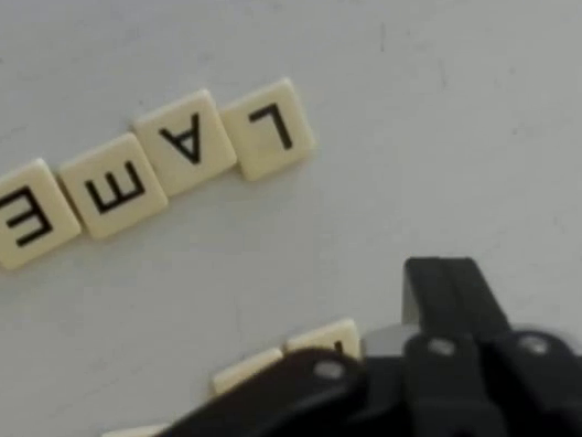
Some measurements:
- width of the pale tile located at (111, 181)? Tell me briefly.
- The estimated width of the pale tile located at (111, 181) is 0.019 m.
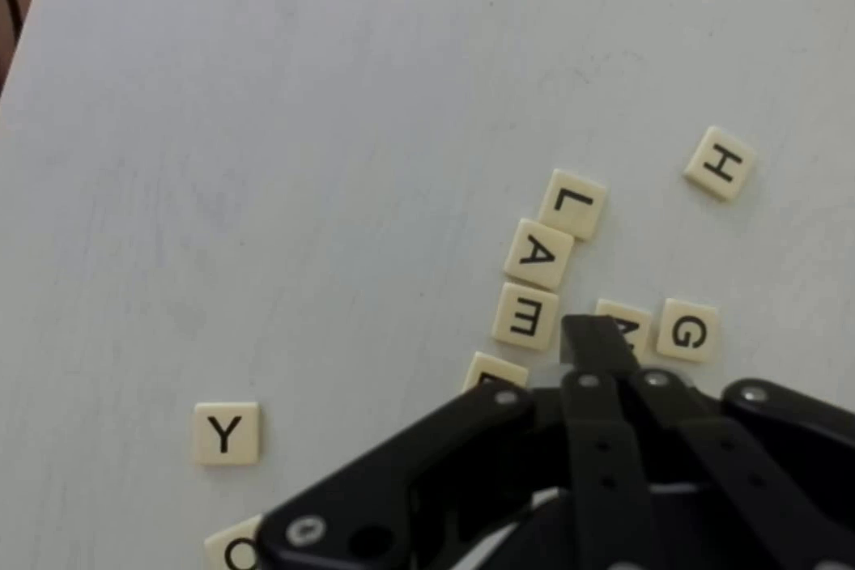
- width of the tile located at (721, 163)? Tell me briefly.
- The estimated width of the tile located at (721, 163) is 0.019 m.
